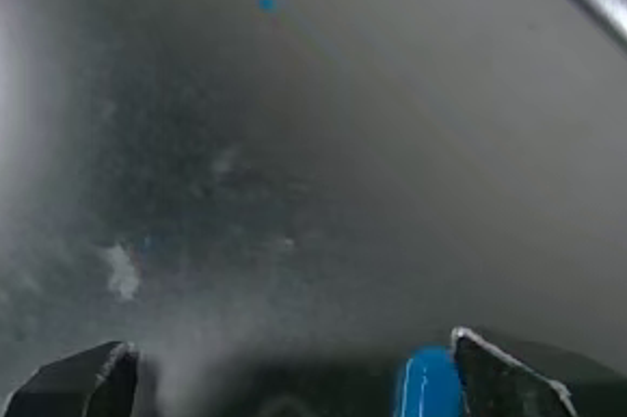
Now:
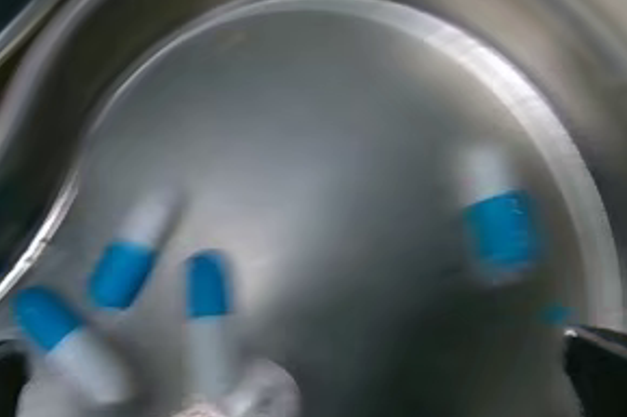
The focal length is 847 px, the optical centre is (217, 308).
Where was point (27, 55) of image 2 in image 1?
out of view
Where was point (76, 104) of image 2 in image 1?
out of view
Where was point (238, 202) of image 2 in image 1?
out of view
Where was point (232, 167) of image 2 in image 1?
out of view
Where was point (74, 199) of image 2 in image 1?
out of view
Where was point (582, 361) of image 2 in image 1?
on the gripper
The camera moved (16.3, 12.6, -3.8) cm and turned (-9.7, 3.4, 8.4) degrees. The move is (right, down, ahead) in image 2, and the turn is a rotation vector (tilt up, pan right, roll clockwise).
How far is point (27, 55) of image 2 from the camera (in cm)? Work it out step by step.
In image 1: out of view, so can't triangulate
Depth: about 12.4 cm
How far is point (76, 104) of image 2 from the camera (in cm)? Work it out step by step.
In image 1: out of view, so can't triangulate
Depth: about 13.0 cm
